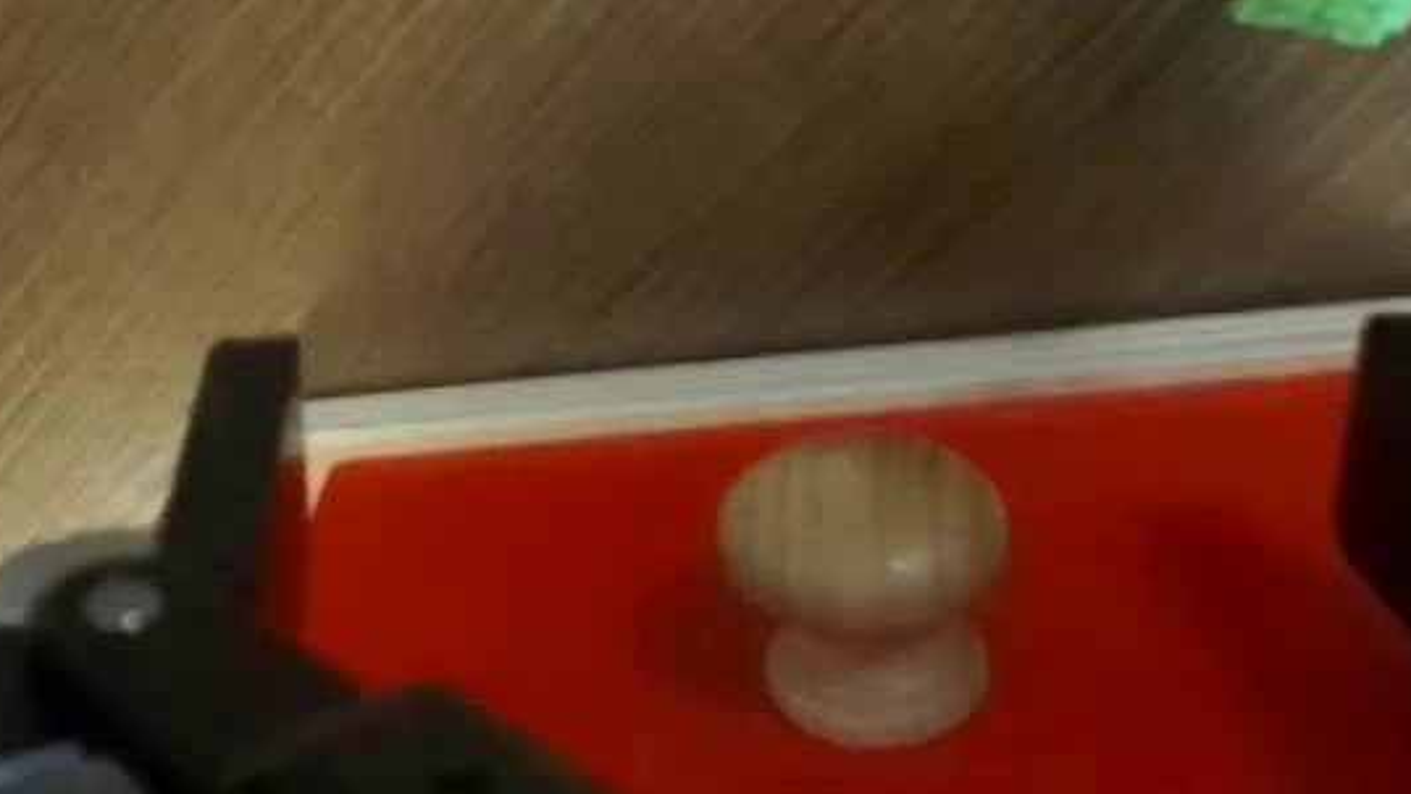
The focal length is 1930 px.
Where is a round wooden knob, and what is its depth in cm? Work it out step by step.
Position in the image: (863, 524)
Opposite edges: (863, 435), (863, 747)
Size in the image = 747 − 435 = 312 px
True size ≈ 2.8 cm
Distance from the camera = focal length × true size ÷ size in the image = 1930 × 2.8 ÷ 312 = 17.3 cm
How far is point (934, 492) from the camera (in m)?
0.167
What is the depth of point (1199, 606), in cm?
16.8
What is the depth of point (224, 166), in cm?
21.7
